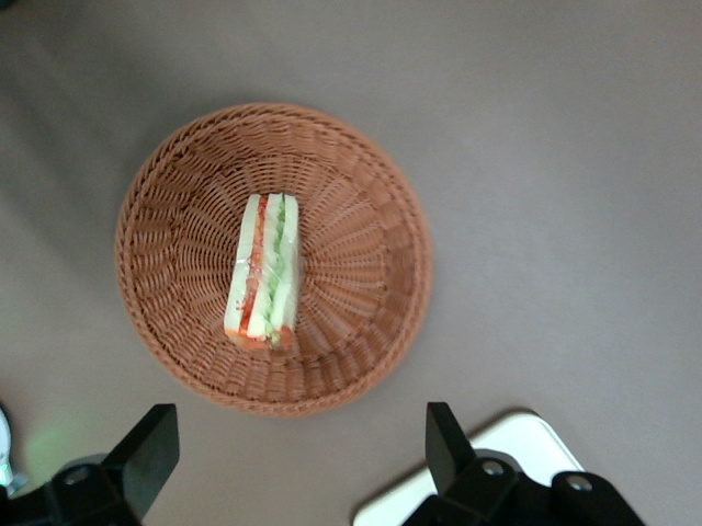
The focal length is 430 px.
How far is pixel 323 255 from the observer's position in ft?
1.386

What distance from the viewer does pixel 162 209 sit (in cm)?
40.6

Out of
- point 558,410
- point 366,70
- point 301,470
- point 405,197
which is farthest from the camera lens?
point 301,470

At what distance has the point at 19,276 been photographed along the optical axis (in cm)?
45.9

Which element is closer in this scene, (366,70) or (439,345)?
(366,70)

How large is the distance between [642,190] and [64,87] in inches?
22.50

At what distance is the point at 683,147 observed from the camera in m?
0.399

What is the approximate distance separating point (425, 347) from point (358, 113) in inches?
9.83

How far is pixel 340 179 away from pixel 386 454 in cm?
31.4

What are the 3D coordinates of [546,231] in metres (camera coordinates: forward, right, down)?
(0.422, 0.192, -0.037)

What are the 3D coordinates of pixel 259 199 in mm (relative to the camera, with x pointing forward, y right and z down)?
(399, -89, -64)

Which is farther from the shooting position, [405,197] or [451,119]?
[451,119]

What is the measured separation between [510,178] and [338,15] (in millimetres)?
222

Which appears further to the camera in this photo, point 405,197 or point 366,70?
point 366,70

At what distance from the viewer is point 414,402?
0.471 m

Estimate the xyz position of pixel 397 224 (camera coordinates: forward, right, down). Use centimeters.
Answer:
(39.5, 4.0, -4.1)

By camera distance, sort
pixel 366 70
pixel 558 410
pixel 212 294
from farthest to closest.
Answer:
pixel 558 410 → pixel 212 294 → pixel 366 70

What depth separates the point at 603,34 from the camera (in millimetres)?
382

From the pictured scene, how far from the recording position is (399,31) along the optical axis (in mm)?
389

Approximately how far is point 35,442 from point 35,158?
0.331 metres

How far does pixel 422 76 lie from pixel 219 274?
0.275 metres

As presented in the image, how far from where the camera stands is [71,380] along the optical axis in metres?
0.484

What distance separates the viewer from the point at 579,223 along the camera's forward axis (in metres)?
0.419
